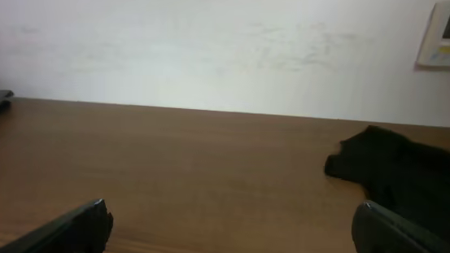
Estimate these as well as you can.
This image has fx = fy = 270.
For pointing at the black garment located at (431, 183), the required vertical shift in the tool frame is down.
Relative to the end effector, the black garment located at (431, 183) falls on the right.
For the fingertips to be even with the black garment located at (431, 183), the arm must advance 25.2 centimeters.
